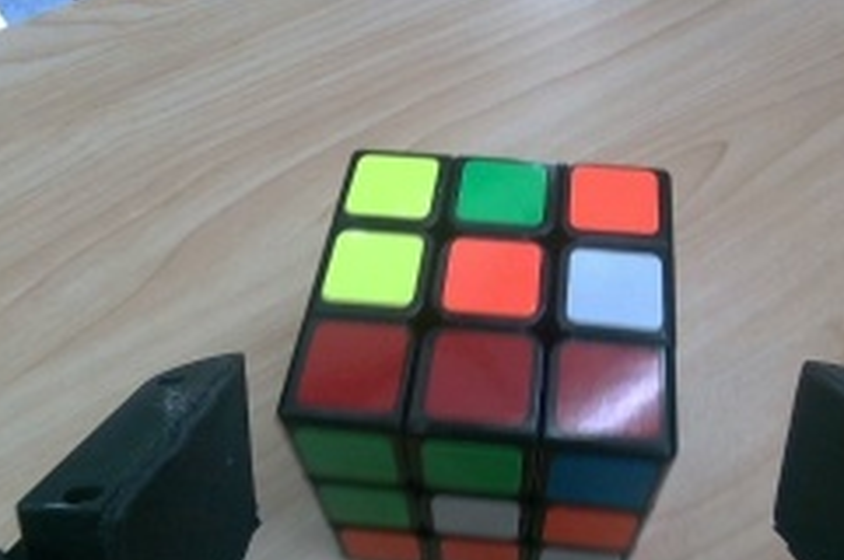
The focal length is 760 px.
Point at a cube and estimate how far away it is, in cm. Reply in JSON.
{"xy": [488, 365], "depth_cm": 10.9}
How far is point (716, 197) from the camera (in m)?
0.203
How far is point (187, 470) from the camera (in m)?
0.081
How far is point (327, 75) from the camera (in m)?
0.235
